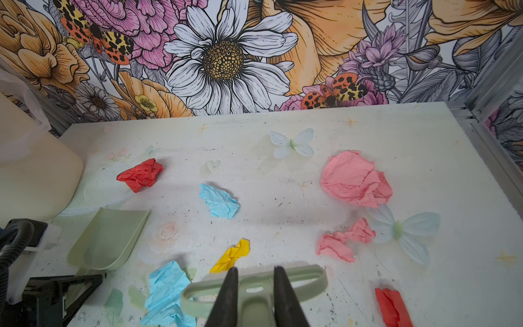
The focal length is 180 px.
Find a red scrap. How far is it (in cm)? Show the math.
Location: (139, 177)
Edge pixels: (136, 166), (145, 185)
Size in the image = sqrt((145 - 136)^2 + (185 - 166)^2) = 21 px
Physical size ≈ 4.5 cm
Distance from the camera = focal length * physical size / size in the image = 180 * 4.5 / 21 = 38.6 cm
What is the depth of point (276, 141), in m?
0.43
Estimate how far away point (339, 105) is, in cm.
47.9
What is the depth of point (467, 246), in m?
0.26
